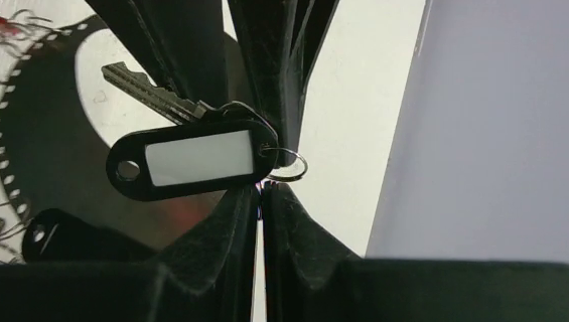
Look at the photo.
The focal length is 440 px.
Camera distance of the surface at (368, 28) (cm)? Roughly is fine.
Approximately 68cm.
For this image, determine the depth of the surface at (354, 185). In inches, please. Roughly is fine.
Approximately 29in.
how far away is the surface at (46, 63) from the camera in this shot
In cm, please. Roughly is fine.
Approximately 33cm.
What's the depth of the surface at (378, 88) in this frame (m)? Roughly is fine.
Approximately 0.74m.
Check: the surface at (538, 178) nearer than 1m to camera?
Yes.
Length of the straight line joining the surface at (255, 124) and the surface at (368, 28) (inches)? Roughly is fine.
Approximately 24in.
